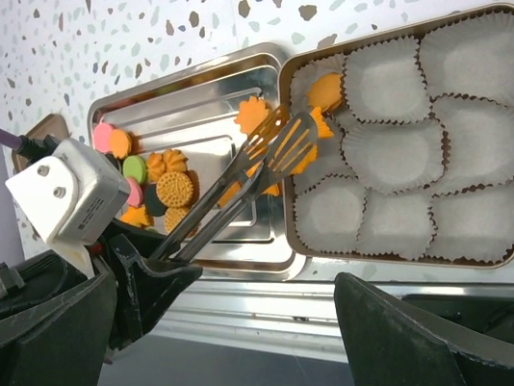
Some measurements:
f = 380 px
In the camera's view, which direction should the gripper travel to get farther from the orange cookie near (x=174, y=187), left or right?
Answer:
Right.
Relative to the orange cookie, is steering to the right a move toward or away from it?
Answer:
Away from.
